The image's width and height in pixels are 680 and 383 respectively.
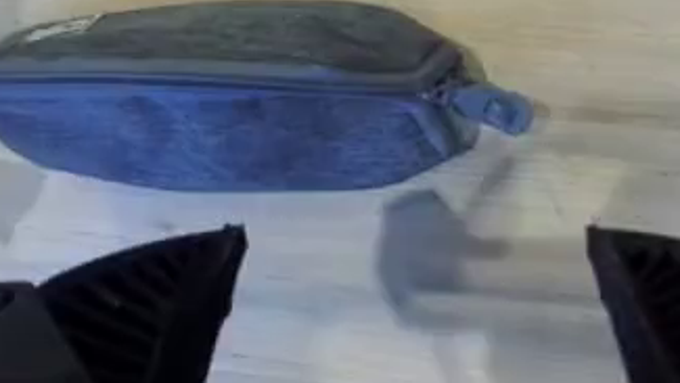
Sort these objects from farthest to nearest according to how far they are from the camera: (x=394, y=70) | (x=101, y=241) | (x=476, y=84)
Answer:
(x=101, y=241) → (x=476, y=84) → (x=394, y=70)

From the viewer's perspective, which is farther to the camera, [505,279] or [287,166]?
[505,279]

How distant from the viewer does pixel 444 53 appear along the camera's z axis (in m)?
0.328

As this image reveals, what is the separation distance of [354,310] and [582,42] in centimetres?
17.3

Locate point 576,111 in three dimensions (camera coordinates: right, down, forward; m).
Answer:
(0.113, -0.038, 0.357)

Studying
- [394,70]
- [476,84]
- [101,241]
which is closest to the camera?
[394,70]

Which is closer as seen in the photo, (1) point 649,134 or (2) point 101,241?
(1) point 649,134

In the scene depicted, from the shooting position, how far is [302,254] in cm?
39.4

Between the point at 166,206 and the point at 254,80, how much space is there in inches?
5.18

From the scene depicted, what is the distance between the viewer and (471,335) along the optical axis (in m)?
0.374

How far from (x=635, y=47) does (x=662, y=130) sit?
4.2 cm

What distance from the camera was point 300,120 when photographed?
1.038ft

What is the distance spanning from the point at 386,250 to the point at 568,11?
146 mm

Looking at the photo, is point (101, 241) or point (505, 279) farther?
point (101, 241)

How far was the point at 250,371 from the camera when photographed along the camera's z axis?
1.324 ft

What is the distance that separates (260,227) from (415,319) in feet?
0.302

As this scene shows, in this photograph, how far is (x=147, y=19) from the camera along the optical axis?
0.342m

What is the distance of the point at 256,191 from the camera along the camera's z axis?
14.36 inches

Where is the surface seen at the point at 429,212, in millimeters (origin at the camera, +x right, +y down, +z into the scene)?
(45, 10, 377)

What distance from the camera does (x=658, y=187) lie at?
1.147ft

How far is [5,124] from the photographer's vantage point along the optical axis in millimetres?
338

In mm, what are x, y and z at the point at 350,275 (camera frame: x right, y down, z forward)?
(6, 42, 388)
